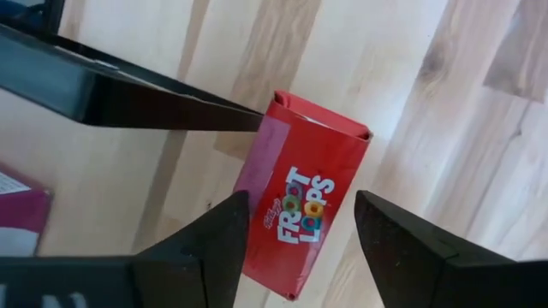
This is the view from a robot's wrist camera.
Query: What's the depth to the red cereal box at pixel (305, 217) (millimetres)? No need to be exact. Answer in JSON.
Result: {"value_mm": 104}
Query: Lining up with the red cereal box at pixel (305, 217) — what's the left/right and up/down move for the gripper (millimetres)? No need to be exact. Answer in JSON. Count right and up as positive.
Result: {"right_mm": 0, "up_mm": -3}
